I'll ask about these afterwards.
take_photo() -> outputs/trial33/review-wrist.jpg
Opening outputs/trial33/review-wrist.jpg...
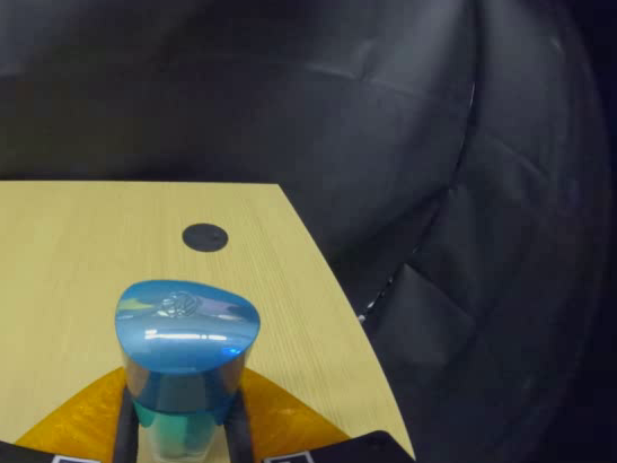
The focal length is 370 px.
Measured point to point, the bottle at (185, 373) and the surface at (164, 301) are 2.4 cm apart.
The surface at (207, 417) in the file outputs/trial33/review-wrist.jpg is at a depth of 10.6 cm.
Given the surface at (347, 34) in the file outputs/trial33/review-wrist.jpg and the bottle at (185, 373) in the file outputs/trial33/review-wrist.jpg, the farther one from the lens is the surface at (347, 34) in the file outputs/trial33/review-wrist.jpg.
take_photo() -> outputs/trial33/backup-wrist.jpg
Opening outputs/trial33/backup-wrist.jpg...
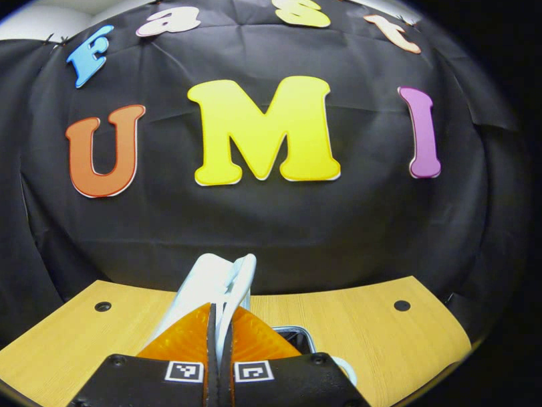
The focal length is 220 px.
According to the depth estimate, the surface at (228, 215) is 46.3 cm from the camera.
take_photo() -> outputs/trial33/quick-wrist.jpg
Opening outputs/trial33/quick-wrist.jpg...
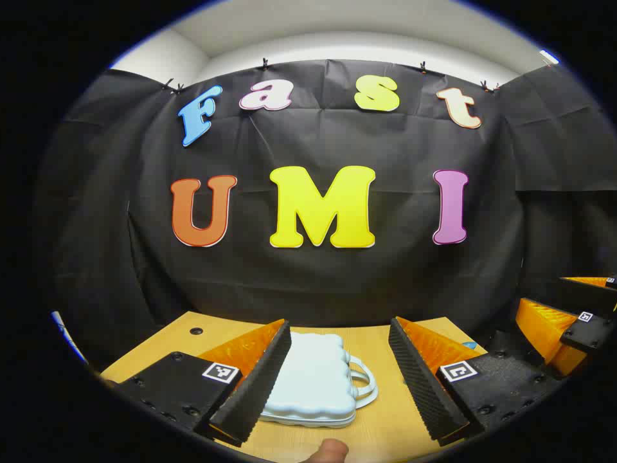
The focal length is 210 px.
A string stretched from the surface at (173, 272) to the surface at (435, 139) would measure 115.1 cm.
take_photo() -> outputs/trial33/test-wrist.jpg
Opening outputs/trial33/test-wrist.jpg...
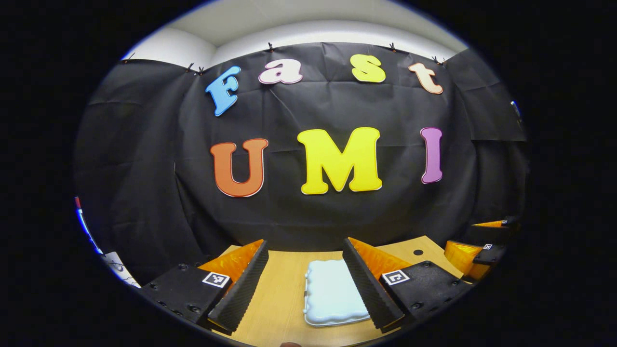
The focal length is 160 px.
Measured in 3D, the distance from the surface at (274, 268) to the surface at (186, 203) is 57.7 cm.
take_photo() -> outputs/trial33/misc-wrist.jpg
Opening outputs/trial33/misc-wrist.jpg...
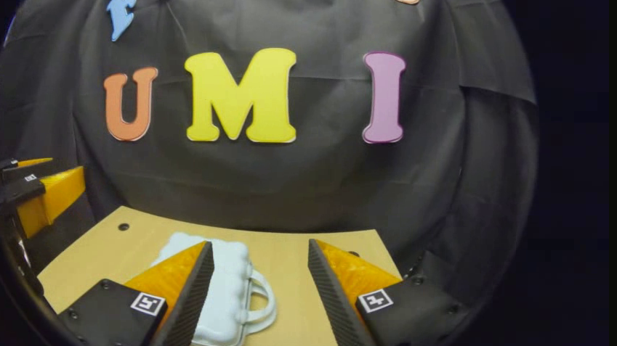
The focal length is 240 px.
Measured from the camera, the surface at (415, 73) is 70.2 cm away.
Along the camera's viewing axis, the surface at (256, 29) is 63.2 cm out.
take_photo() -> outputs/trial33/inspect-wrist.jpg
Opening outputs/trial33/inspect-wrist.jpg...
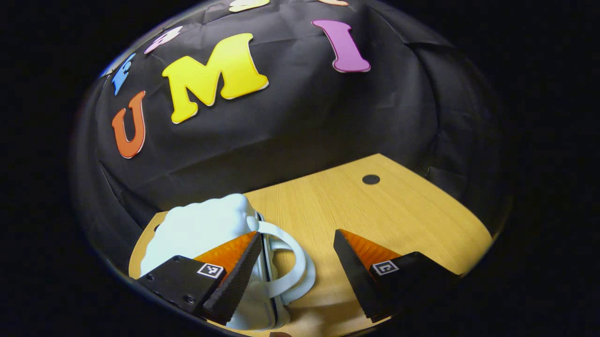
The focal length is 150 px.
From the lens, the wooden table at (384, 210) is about 28.8 cm away.
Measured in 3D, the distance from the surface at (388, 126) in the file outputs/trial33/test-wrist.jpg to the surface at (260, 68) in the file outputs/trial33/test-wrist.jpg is 72.1 cm.
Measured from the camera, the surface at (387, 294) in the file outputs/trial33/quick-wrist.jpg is 60.0 cm away.
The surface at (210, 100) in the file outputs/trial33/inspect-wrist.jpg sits 32.8 cm from the camera.
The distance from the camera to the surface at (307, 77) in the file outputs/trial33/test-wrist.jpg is 57.5 cm.
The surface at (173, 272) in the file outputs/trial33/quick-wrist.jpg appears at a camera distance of 68.1 cm.
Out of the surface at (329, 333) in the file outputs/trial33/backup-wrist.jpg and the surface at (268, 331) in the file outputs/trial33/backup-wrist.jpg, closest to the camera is the surface at (268, 331) in the file outputs/trial33/backup-wrist.jpg.
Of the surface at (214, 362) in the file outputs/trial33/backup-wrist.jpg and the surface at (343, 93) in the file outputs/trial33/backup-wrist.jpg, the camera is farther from the surface at (343, 93) in the file outputs/trial33/backup-wrist.jpg.
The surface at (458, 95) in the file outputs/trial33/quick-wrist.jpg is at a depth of 52.0 cm.
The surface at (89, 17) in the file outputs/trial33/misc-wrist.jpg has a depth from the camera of 53.3 cm.
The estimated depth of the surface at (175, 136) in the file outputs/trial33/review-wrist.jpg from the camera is 56.2 cm.
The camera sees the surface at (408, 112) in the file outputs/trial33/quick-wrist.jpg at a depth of 57.3 cm.
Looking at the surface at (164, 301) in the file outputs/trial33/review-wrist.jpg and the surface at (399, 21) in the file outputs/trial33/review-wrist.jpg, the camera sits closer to the surface at (164, 301) in the file outputs/trial33/review-wrist.jpg.
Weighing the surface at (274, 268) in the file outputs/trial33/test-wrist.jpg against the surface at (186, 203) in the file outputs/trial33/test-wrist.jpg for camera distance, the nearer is the surface at (274, 268) in the file outputs/trial33/test-wrist.jpg.
